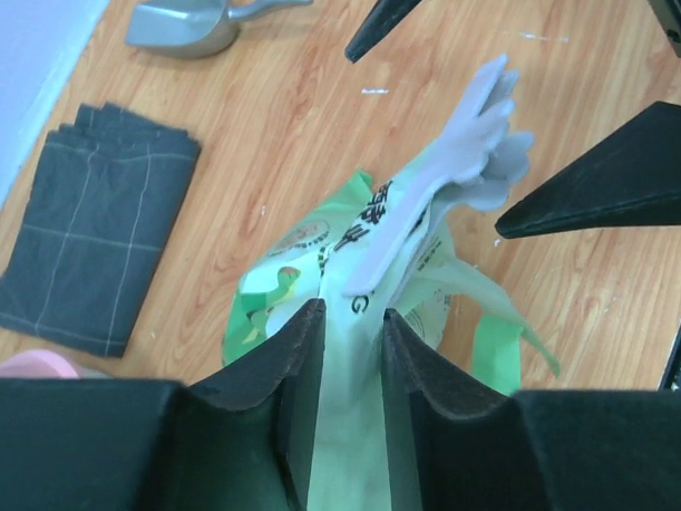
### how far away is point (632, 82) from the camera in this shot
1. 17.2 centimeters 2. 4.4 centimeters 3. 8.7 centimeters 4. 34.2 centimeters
4.

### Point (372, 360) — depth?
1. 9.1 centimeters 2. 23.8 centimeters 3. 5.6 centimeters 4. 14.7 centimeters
4.

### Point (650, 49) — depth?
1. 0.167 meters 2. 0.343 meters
2.

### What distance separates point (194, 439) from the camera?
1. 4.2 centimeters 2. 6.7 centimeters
1.

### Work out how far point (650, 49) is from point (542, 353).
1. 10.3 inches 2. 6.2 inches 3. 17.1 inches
1.

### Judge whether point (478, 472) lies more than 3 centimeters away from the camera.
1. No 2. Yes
2.

